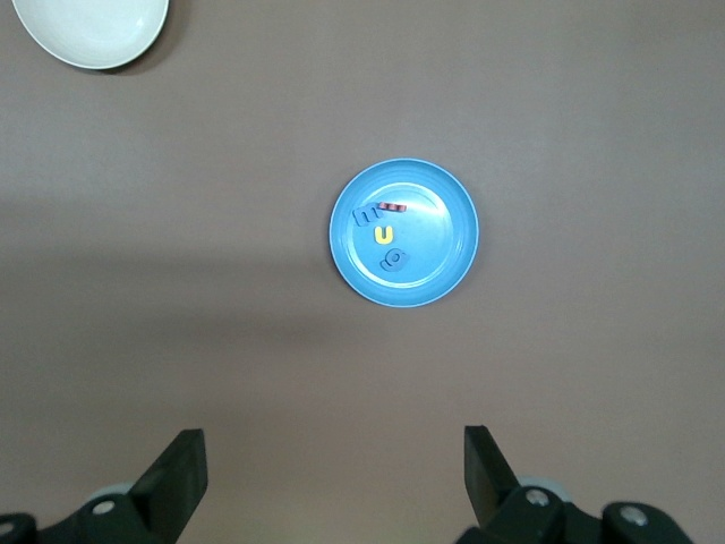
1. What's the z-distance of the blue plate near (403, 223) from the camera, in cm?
59.7 cm
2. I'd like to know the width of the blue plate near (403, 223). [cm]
19.7 cm
